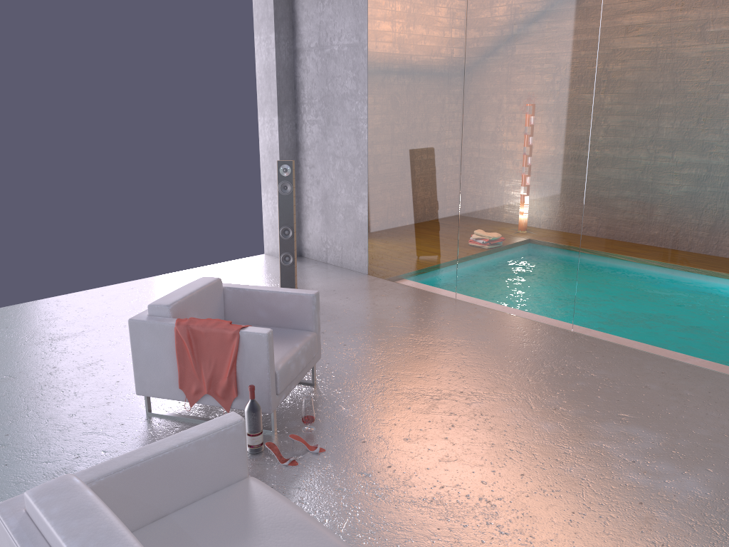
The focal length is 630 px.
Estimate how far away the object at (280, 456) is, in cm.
379.9
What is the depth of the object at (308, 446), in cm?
392.4
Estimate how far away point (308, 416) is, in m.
4.091
